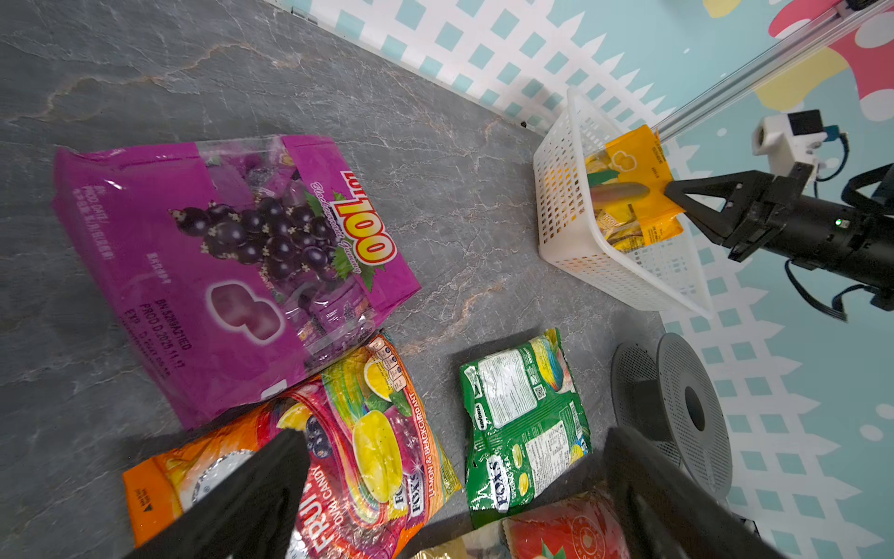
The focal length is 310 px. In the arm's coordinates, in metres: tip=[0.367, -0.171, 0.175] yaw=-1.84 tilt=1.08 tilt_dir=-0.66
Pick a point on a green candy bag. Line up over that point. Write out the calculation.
Green candy bag: pixel (519, 397)
Spot straight below the gripper: (322, 448)
Gap right in the picture: about 0.184 m
Gap up in the picture: about 0.043 m
Picture right, in the arm's axes = (cos(yaw), sin(yaw)) = (cos(-1.84), sin(-1.84)) = (-0.266, -0.964)
Picture up, in the arm's axes = (-sin(yaw), cos(yaw)) = (0.964, -0.266)
Move = gap right * picture right + gap up * picture up = 0.184 * (-0.266, -0.964) + 0.043 * (0.964, -0.266) = (-0.007, -0.189) m
Target = tip + move = (0.367, -0.171) + (-0.007, -0.189) = (0.360, -0.360) m
Distance to move = sqrt((-0.007)^2 + (-0.189)^2) = 0.189 m
Lined up before the move (within 0.02 m)? 0.189 >= 0.02, so no
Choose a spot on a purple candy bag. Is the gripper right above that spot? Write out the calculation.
Purple candy bag: pixel (237, 249)
Spot straight below the gripper: (322, 448)
Gap right in the picture: about -0.073 m
Gap up in the picture: about 0.093 m
Picture right, in the arm's axes = (cos(yaw), sin(yaw)) = (cos(-1.84), sin(-1.84)) = (-0.266, -0.964)
Picture up, in the arm's axes = (-sin(yaw), cos(yaw)) = (0.964, -0.266)
Move = gap right * picture right + gap up * picture up = -0.073 * (-0.266, -0.964) + 0.093 * (0.964, -0.266) = (0.109, 0.046) m
Target = tip + move = (0.367, -0.171) + (0.109, 0.046) = (0.476, -0.125) m
Distance to move = sqrt(0.109^2 + 0.046^2) = 0.118 m
Lined up (within 0.02 m)? 0.118 >= 0.02, so no
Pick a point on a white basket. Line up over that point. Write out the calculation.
White basket: pixel (653, 278)
Spot straight below the gripper: (322, 448)
Gap right in the picture: about 0.382 m
Gap up in the picture: about 0.190 m
Picture right, in the arm's axes = (cos(yaw), sin(yaw)) = (cos(-1.84), sin(-1.84)) = (-0.266, -0.964)
Picture up, in the arm's axes = (-sin(yaw), cos(yaw)) = (0.964, -0.266)
Move = gap right * picture right + gap up * picture up = 0.382 * (-0.266, -0.964) + 0.190 * (0.964, -0.266) = (0.082, -0.419) m
Target = tip + move = (0.367, -0.171) + (0.082, -0.419) = (0.449, -0.590) m
Distance to move = sqrt(0.082^2 + (-0.419)^2) = 0.427 m
Lined up before the move (within 0.02 m)? 0.427 >= 0.02, so no
